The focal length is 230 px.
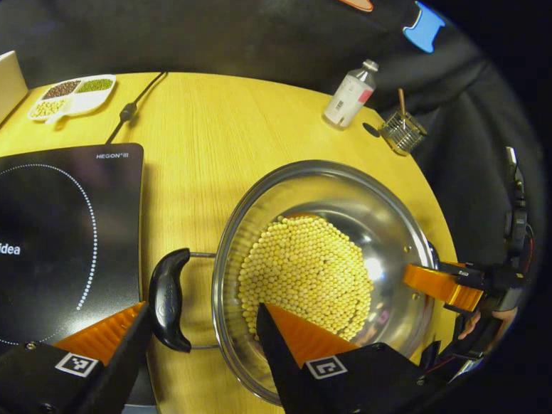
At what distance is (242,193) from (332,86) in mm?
462

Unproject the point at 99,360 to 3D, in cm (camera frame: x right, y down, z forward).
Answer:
(-6.0, 6.8, 4.7)

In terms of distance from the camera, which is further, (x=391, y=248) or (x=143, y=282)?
(x=391, y=248)

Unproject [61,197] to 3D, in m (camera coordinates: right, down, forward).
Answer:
(-0.175, -0.012, 0.126)

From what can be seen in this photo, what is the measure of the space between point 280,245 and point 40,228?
21.9 centimetres

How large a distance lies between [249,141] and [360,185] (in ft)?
0.539

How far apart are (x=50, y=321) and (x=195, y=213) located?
177mm

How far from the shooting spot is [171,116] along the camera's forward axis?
28.1cm

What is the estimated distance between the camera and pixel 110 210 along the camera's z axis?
5.56 inches

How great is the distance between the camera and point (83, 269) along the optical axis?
10.9 centimetres

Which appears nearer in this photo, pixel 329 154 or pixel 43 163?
pixel 43 163

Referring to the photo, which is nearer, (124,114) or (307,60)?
(124,114)

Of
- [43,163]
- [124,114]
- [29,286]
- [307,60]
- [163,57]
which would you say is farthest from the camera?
[307,60]

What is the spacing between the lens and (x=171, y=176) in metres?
0.229

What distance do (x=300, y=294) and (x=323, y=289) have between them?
0.089 feet

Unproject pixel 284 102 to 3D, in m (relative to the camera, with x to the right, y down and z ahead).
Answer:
(0.031, -0.232, 0.409)

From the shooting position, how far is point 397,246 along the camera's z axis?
0.243 meters

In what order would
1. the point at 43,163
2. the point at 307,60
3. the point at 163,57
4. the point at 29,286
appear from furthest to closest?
1. the point at 307,60
2. the point at 163,57
3. the point at 43,163
4. the point at 29,286

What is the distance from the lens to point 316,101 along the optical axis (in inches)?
18.27

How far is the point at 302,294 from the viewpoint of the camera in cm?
20.3

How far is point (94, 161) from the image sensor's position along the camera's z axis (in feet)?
0.514

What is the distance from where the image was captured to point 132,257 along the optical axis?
13.1 centimetres

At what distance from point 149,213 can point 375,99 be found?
66.4cm
